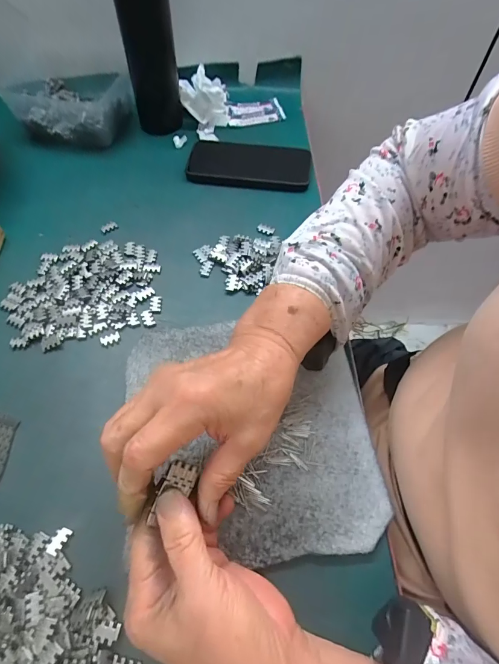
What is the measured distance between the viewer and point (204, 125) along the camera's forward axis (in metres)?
0.554

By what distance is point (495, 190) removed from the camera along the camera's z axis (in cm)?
22.9

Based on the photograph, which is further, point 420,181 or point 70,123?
point 70,123

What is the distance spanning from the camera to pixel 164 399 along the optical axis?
20.1cm

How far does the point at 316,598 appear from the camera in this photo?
0.875 feet

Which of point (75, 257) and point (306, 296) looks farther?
point (75, 257)

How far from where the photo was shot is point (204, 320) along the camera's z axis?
1.265 ft

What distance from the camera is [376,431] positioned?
348 millimetres

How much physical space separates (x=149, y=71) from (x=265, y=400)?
512 millimetres

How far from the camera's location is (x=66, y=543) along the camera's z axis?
0.264 metres

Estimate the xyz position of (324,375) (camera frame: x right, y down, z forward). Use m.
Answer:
(0.070, 0.041, 0.338)

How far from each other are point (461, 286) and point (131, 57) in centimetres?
99.1

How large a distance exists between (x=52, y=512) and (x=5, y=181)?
460mm

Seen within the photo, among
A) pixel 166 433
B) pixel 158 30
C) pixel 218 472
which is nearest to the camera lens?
pixel 166 433

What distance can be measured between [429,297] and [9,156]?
41.85 inches

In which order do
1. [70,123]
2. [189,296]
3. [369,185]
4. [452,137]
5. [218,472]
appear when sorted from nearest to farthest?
[218,472], [452,137], [369,185], [189,296], [70,123]

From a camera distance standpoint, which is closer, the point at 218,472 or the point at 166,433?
the point at 166,433

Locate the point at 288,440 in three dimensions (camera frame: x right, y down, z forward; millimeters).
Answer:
(33, 93, 305)

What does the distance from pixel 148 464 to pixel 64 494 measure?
0.149m

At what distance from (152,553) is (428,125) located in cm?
33.6

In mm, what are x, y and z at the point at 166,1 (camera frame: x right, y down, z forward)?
(-102, -400, 452)

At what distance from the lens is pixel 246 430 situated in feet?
0.703

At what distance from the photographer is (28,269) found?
1.357 feet
